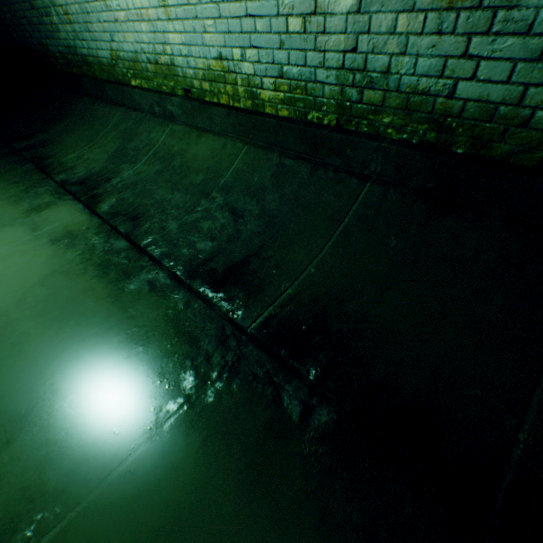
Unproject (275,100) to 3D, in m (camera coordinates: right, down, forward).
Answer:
(0.04, -1.43, 2.41)

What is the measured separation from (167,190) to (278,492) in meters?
2.58

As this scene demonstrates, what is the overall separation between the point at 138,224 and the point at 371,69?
6.96 ft

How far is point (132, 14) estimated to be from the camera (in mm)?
3027

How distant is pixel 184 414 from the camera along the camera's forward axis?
1498mm

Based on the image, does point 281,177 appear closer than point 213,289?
No

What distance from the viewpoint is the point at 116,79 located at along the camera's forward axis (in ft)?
13.4

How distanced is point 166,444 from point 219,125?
2784mm

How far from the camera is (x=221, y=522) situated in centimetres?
118

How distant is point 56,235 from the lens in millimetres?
2789

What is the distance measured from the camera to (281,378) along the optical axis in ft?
5.19

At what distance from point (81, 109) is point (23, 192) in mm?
1933

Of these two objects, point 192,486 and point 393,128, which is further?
point 393,128

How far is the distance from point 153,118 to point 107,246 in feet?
6.26

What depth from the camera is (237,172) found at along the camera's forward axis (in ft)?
8.57

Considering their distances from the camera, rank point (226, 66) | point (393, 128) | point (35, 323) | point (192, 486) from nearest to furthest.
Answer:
1. point (192, 486)
2. point (393, 128)
3. point (35, 323)
4. point (226, 66)

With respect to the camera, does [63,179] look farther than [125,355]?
Yes

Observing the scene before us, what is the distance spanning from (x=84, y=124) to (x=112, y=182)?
2.01 m

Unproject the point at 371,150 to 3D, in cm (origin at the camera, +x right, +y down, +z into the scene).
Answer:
(69, -84, 196)

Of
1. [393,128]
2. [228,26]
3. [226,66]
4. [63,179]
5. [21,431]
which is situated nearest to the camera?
[21,431]

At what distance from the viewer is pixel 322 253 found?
1.95 metres

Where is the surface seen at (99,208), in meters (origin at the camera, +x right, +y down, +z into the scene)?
(-1.68, -0.62, 2.82)

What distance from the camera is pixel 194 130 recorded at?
3.10 m
